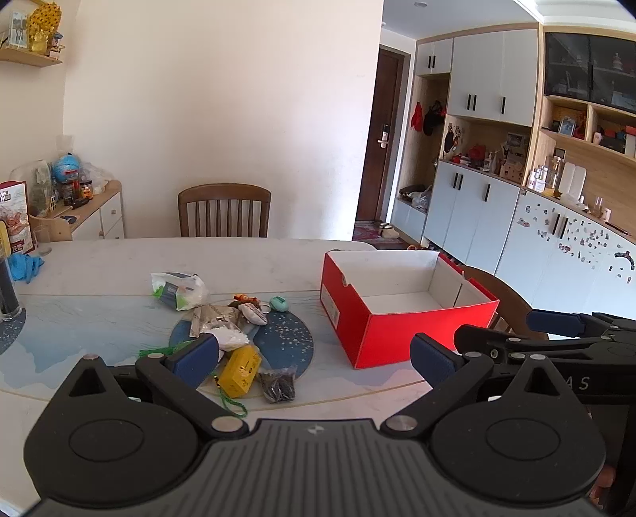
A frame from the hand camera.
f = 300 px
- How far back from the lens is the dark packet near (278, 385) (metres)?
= 0.369
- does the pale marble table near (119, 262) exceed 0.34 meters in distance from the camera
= Yes.
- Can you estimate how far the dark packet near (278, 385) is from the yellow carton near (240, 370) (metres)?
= 0.054
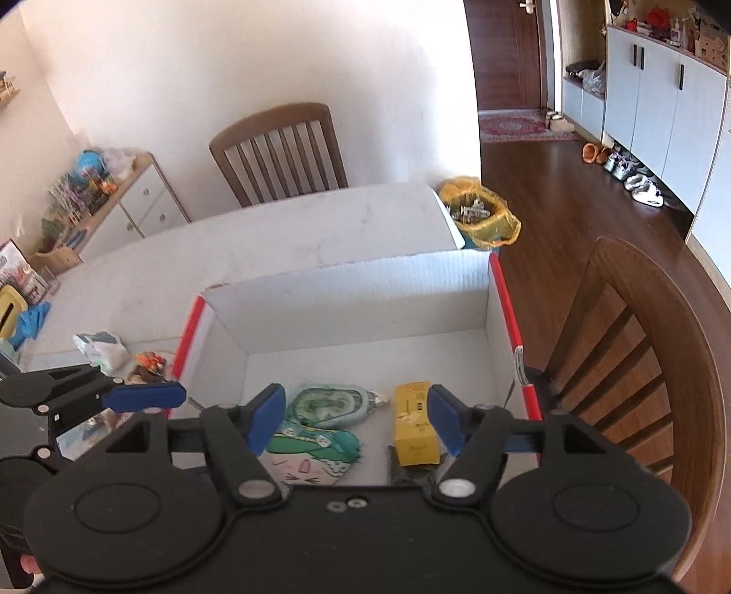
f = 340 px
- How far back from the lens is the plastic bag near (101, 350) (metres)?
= 0.398
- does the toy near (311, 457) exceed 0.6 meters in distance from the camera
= No.
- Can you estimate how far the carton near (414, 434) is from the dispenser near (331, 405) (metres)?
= 0.100
